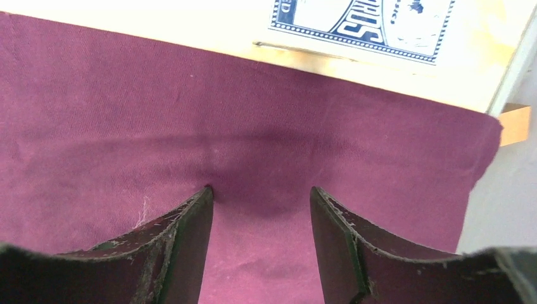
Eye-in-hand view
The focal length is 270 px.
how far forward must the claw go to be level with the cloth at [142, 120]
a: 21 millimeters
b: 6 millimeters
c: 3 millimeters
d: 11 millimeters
a

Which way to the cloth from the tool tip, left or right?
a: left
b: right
a

